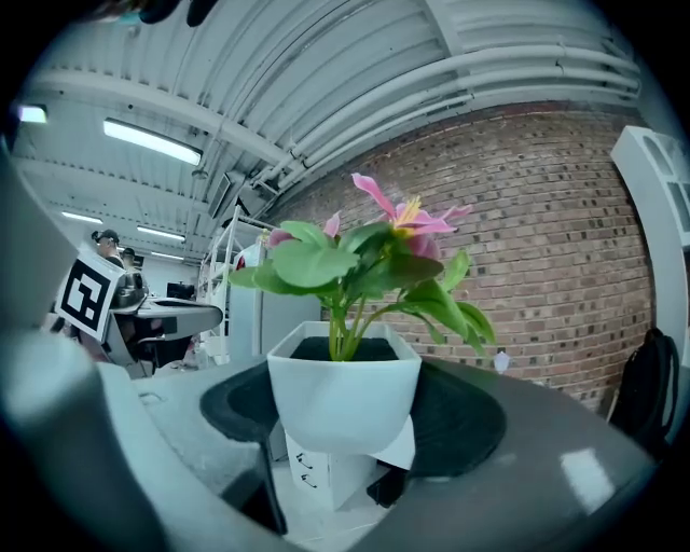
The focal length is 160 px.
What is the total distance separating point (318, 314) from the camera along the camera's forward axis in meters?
1.239

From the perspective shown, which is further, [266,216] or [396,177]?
[266,216]

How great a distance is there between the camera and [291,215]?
1888 millimetres

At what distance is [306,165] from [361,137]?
0.607 metres

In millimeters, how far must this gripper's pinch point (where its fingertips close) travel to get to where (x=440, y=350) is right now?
920

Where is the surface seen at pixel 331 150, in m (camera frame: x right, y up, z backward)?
(-0.125, 1.126, -1.254)

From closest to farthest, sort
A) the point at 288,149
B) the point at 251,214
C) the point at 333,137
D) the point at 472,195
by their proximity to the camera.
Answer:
1. the point at 472,195
2. the point at 333,137
3. the point at 288,149
4. the point at 251,214

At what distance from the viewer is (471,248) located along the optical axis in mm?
746

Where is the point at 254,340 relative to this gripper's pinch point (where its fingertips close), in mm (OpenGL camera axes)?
(-500, -313, -703)

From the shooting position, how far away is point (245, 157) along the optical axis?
1.611 m

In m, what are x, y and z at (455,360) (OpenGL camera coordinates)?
(0.586, -0.456, -0.710)

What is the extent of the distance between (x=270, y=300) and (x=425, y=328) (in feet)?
3.003

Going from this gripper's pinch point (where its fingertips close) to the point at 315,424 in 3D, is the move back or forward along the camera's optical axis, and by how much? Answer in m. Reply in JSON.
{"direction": "back", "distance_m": 0.043}

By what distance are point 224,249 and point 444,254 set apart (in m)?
2.418

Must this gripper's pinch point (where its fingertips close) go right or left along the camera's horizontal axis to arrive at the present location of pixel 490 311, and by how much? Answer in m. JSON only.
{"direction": "right", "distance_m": 0.735}

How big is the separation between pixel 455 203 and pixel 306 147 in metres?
1.294

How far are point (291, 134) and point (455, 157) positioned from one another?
1605mm

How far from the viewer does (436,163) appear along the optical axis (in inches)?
35.73

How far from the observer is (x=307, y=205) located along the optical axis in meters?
1.709

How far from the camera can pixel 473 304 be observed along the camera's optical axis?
2.320 feet

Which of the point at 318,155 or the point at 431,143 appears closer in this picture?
the point at 431,143

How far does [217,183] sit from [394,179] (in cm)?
257.5

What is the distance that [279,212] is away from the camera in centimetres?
210.7

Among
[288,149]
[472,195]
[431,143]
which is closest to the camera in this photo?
[472,195]

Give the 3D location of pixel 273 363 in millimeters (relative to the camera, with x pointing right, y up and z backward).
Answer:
(-32, -40, -64)

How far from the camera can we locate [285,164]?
1382mm

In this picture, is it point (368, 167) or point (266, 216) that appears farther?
point (266, 216)
